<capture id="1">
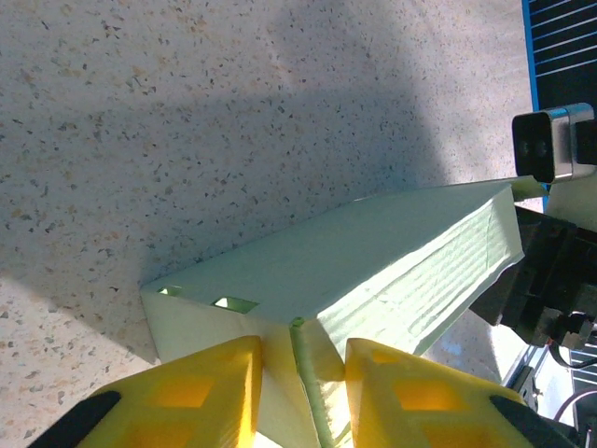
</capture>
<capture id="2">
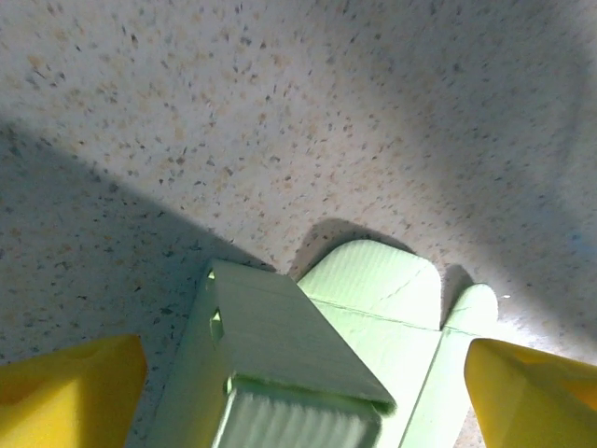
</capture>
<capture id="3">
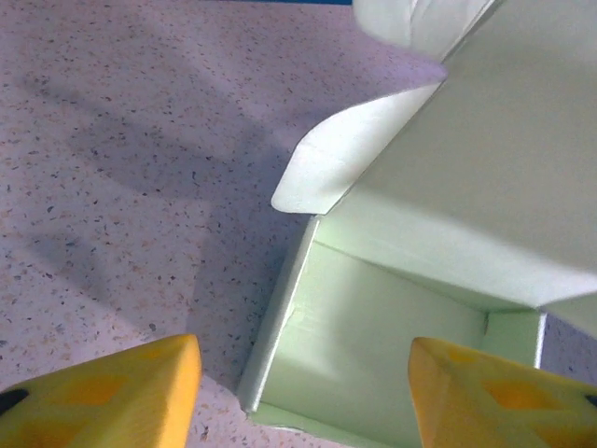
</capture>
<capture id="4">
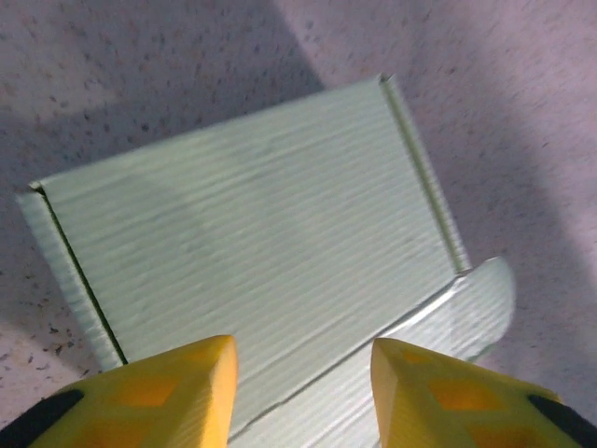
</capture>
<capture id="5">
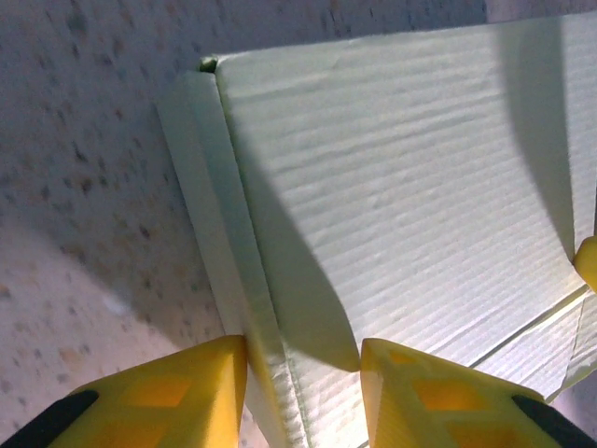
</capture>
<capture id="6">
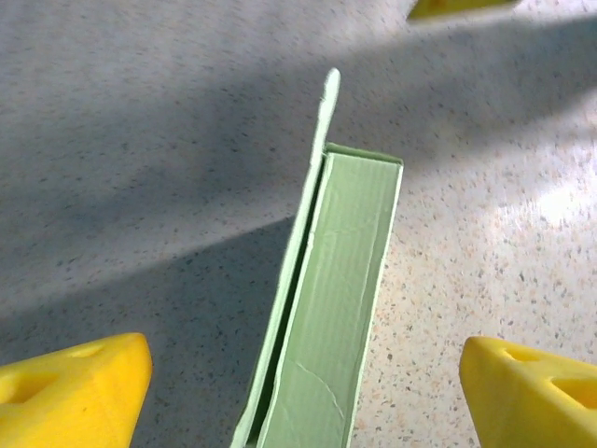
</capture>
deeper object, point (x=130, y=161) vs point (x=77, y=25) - Point (x=77, y=25).
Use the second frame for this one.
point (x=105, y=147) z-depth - 5.7 inches.
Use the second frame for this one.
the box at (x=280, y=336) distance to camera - 3.9 inches.
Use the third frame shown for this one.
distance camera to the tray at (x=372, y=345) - 9.0 inches.
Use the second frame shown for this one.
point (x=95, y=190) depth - 5.8 inches.
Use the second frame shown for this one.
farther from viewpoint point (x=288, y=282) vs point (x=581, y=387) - Point (x=288, y=282).
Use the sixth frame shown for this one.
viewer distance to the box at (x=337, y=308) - 6.5 inches.
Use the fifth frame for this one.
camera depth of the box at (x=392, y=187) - 3.4 inches.
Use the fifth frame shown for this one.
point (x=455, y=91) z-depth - 3.6 inches.
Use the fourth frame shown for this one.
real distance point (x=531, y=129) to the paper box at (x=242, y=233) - 10.1 inches.
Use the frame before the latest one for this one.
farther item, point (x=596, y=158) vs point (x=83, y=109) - Point (x=596, y=158).
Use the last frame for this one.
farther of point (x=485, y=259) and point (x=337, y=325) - Point (x=485, y=259).
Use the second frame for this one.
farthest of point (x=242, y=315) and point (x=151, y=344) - Point (x=151, y=344).
